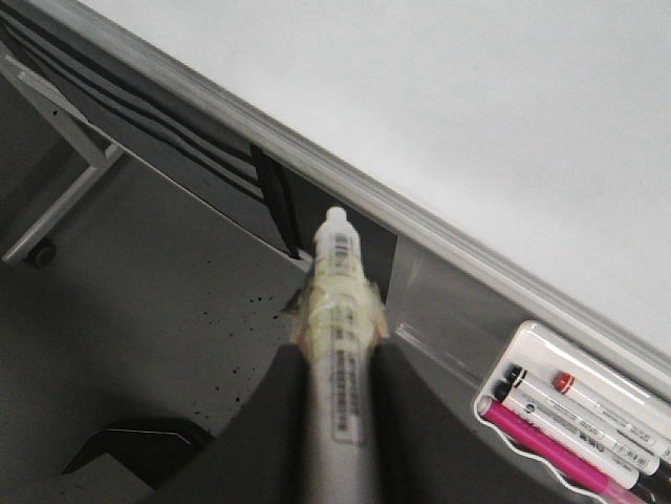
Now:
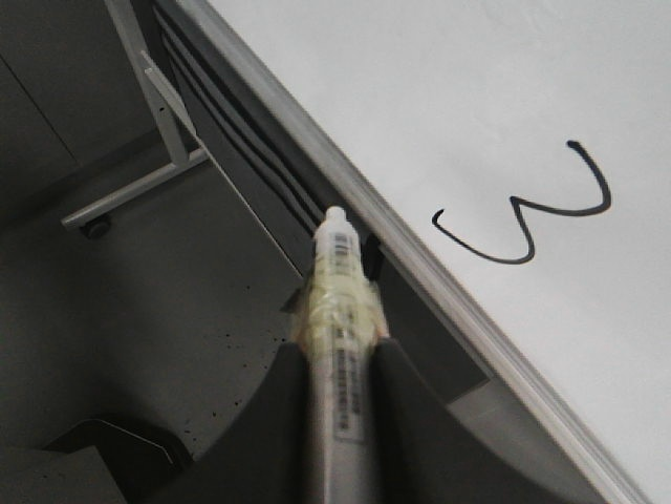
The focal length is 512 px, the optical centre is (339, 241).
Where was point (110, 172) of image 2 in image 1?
[35, 197]
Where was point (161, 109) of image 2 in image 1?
[55, 113]
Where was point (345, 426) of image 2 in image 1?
moved
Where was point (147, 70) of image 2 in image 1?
[20, 76]
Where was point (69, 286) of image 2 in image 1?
[36, 318]
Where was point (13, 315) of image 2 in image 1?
out of view
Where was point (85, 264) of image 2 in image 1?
[43, 293]
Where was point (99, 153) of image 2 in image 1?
[15, 181]
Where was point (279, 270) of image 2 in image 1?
[234, 236]
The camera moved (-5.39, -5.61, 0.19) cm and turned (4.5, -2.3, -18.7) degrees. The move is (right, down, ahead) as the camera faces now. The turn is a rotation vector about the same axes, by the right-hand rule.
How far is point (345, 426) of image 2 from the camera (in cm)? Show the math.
In image 1: it moved, so can't triangulate
Depth ≈ 8.9 cm
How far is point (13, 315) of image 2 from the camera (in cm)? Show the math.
In image 1: out of view, so can't triangulate
Depth ≈ 113.2 cm
